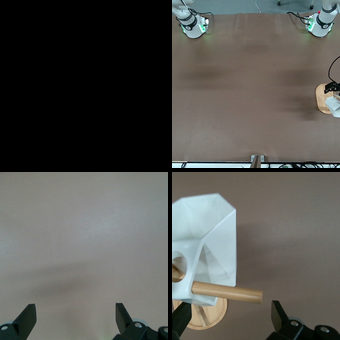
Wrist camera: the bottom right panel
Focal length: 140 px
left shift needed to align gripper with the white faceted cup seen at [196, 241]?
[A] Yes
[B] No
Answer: [A] Yes
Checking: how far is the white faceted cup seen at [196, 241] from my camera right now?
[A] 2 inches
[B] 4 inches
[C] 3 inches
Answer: [B] 4 inches
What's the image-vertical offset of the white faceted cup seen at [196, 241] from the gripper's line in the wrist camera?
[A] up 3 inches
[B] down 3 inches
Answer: [A] up 3 inches
